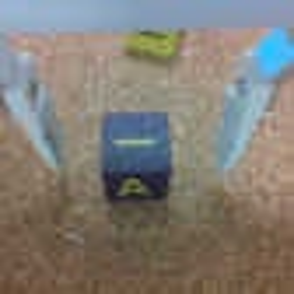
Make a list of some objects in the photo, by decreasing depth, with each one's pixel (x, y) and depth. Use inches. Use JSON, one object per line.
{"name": "yellow block", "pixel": [155, 43], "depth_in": 9.9}
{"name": "dark purple cube", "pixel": [134, 145], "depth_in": 7.2}

